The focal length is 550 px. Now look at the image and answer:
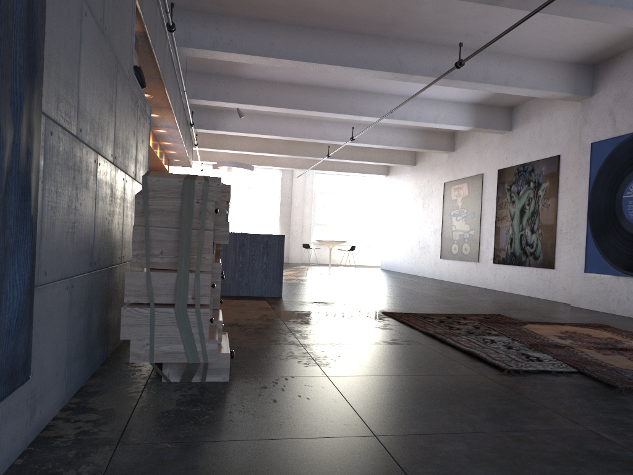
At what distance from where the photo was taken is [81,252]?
2.91m

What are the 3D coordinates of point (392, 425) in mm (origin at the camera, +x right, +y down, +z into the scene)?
(257, 850, 2640)

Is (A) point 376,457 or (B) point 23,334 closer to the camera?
(B) point 23,334

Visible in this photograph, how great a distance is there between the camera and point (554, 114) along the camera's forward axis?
10.3 m

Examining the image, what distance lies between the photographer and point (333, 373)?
364 centimetres

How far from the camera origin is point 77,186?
2775 mm

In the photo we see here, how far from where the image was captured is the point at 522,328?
598 centimetres

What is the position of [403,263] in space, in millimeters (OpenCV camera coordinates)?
(2115, 455, 18216)

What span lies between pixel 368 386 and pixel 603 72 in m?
7.65

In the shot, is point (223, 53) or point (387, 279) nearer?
point (223, 53)

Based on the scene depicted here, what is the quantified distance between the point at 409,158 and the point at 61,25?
51.1 ft

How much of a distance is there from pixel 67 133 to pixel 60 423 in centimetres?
132

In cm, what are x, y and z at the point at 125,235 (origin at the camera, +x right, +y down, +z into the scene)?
(-169, -11, 434)

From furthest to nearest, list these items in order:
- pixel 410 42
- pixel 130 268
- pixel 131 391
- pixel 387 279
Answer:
pixel 387 279
pixel 410 42
pixel 130 268
pixel 131 391

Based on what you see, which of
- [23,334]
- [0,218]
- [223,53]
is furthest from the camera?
[223,53]

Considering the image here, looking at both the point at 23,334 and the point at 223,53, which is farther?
the point at 223,53

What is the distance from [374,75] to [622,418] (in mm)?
6580

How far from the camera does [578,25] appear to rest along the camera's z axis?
24.3 feet

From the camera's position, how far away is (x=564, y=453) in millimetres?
2387

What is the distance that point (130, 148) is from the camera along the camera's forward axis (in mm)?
4383

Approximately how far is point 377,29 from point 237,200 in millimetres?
14732

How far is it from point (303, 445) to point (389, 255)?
17.5 meters

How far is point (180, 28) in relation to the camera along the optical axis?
24.7 ft
